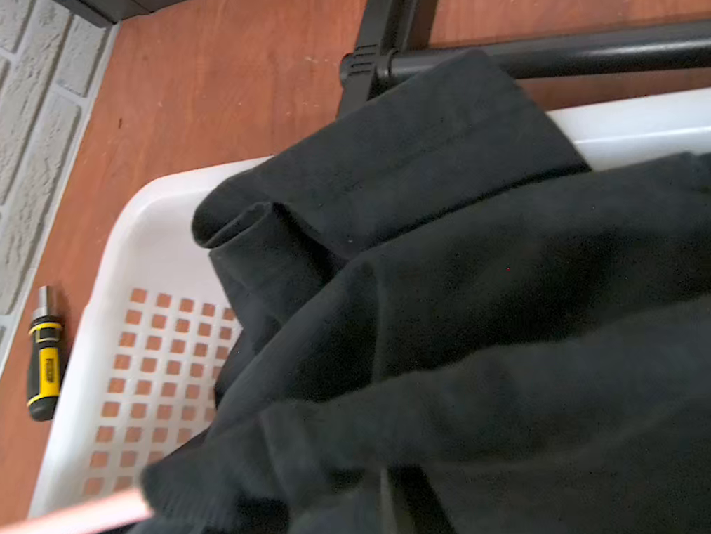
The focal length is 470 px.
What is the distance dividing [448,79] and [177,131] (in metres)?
0.341

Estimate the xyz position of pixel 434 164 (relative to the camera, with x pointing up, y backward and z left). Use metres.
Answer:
(0.033, -0.158, -0.026)

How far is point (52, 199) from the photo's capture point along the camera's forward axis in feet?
1.877

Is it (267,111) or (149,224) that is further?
(267,111)

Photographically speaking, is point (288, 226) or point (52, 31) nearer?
point (288, 226)

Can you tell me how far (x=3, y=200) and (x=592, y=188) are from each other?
619mm

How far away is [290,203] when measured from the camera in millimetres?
187

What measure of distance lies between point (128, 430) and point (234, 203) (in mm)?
126

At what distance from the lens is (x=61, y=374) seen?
40.5 cm

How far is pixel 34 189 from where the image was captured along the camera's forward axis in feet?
1.813

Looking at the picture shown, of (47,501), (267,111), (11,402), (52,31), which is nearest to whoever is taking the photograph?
(47,501)

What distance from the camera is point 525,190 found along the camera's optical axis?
15.2cm

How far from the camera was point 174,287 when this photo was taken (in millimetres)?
254

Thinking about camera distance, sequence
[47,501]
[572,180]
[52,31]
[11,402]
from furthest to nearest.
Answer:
[52,31]
[11,402]
[47,501]
[572,180]

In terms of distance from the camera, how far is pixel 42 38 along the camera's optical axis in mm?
532

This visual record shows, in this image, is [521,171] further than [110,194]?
No

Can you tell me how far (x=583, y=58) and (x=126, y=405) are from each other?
0.274m

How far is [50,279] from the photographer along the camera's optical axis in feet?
1.524

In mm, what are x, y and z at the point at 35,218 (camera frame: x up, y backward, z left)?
(57, -560, 396)

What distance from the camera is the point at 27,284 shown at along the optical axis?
565 mm

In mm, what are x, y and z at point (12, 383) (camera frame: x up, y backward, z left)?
(-102, -454, 331)

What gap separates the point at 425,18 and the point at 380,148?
0.563 feet

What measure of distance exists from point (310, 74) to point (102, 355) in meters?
0.230
